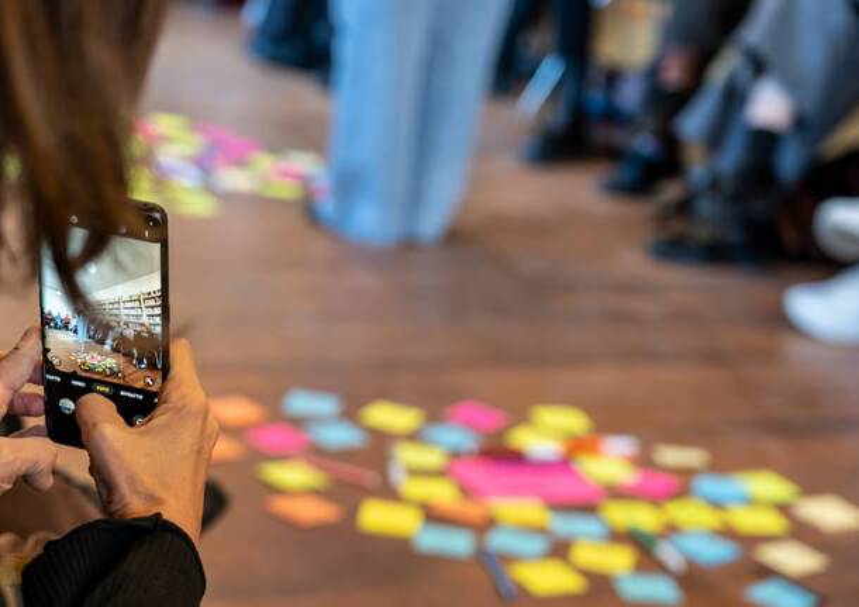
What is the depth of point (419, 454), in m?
2.600
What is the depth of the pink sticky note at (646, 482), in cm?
259.5
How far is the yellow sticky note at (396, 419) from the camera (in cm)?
269.0
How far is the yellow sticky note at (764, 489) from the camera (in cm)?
262.0
